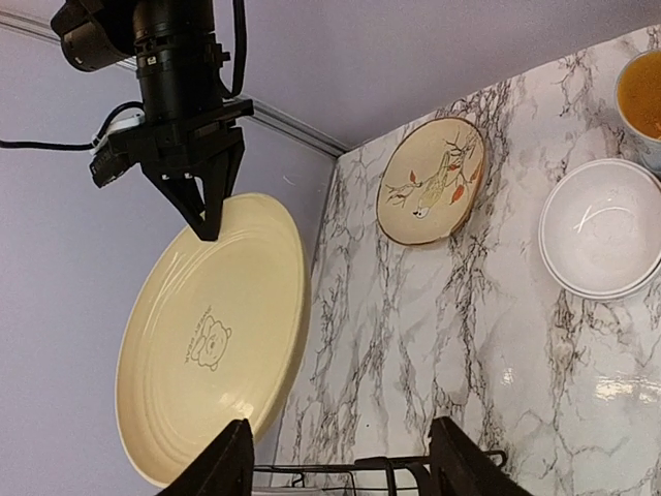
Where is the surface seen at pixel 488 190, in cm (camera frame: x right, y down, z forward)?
(18.7, -8.0, 40.0)

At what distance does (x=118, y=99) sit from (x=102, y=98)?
0.03 m

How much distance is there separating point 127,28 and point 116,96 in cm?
46.2

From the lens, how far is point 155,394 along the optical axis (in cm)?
21.8

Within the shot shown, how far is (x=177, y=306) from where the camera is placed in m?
0.26

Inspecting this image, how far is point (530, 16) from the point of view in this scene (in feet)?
1.04

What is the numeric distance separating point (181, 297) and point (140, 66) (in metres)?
0.17

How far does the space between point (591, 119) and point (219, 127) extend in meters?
0.37

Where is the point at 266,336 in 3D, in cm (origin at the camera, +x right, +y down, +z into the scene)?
(-3.8, 4.3, 18.2)

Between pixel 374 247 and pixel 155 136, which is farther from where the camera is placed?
pixel 374 247

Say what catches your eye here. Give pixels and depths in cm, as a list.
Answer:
- cream plate [212,331]: 21.8 cm

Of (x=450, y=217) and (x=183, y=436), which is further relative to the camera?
(x=450, y=217)

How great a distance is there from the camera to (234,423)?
0.09m

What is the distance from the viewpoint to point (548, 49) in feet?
1.14

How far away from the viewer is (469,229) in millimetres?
409

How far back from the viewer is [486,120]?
0.43 m

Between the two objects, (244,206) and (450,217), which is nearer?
(244,206)

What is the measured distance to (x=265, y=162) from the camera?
0.70 metres
